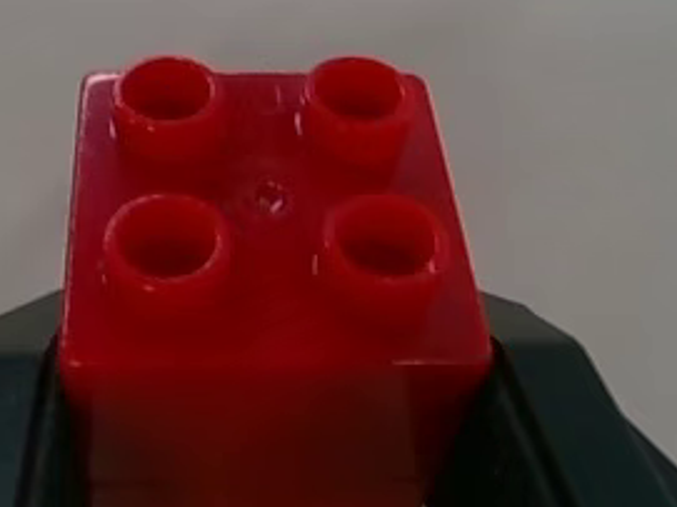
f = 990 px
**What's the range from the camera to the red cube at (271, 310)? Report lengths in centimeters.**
7.4 centimeters

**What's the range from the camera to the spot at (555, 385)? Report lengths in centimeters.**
7.2 centimeters

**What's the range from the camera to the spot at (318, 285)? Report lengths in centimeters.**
7.5 centimeters

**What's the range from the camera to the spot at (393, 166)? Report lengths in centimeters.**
8.5 centimeters

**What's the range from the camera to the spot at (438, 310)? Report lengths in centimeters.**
7.6 centimeters

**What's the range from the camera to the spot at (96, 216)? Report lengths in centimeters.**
7.8 centimeters

